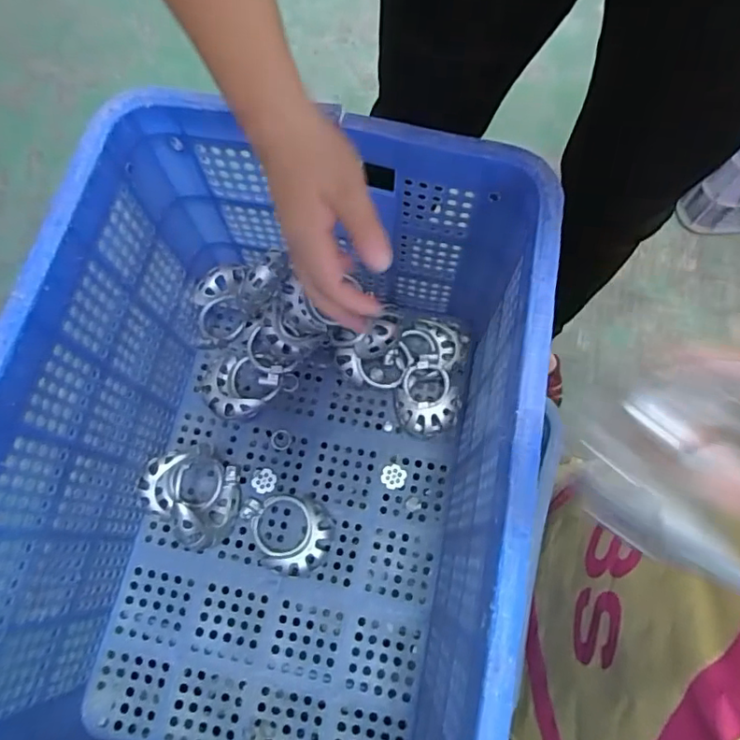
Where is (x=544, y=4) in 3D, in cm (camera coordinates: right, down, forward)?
(15.9, -33.4, 48.9)

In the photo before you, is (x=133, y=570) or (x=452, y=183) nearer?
(x=452, y=183)

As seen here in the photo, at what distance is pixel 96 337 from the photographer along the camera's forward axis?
44.5 centimetres

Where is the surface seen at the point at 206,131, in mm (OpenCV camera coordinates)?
(-131, -191, 435)

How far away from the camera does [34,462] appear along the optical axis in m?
0.401

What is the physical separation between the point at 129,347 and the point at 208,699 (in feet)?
1.144

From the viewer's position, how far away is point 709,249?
3.274 feet

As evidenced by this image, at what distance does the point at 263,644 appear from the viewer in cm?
55.1

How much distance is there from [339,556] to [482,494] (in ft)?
0.765

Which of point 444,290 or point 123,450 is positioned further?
point 444,290

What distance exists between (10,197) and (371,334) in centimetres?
87.7

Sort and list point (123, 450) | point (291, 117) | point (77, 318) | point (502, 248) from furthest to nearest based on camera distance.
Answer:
point (123, 450) → point (502, 248) → point (77, 318) → point (291, 117)

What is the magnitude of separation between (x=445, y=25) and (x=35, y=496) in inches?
21.20

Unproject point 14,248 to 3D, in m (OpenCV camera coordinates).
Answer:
(-0.697, -0.240, 1.075)

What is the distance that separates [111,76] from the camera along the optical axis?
1.099 m

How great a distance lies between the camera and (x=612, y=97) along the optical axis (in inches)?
19.59

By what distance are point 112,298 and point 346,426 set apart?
10.96 inches

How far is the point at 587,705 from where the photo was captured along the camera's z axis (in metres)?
0.419

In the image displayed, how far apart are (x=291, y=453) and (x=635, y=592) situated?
363 millimetres

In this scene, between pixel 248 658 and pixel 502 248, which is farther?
pixel 248 658

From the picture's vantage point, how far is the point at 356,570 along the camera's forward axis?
57.0cm

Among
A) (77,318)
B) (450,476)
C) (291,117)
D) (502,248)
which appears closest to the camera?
(291,117)

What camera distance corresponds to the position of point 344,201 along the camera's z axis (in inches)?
12.42
